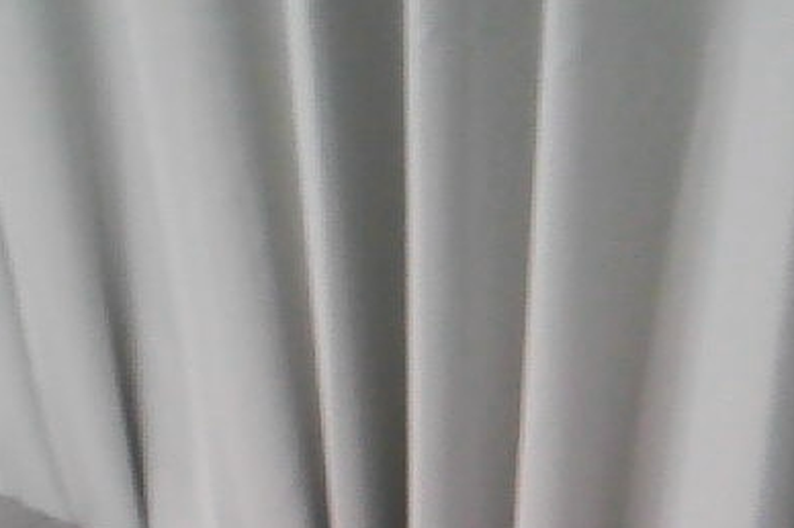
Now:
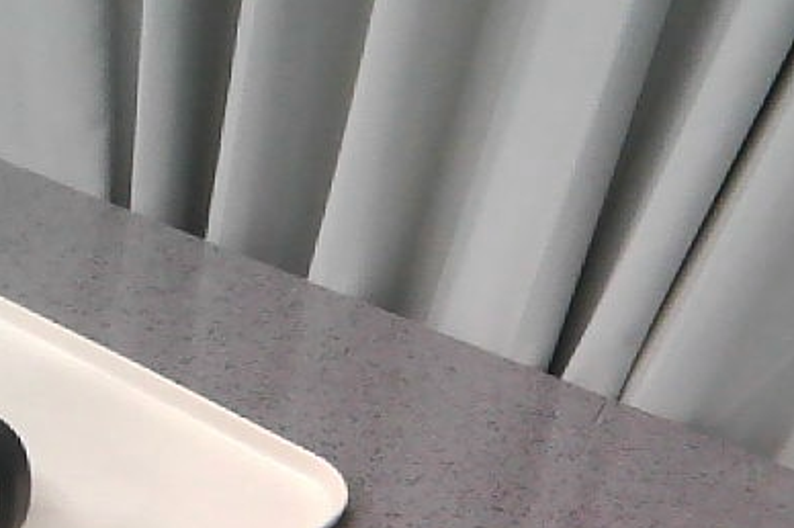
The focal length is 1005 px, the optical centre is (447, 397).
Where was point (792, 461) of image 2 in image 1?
out of view
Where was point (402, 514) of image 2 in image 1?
out of view
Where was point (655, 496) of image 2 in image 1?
out of view
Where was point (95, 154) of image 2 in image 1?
out of view
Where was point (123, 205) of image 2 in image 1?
out of view
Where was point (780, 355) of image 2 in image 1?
out of view
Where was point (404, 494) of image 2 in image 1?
out of view
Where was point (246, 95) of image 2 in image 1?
out of view
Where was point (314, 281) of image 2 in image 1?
out of view
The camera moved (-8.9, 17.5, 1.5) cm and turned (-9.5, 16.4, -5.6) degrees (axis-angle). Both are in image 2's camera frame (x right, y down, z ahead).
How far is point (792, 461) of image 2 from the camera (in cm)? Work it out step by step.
Same point in image 1: out of view, so can't triangulate
Depth by eye: about 71.7 cm
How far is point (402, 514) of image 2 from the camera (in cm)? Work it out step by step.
Same point in image 1: out of view, so can't triangulate
Depth by eye: about 51.0 cm
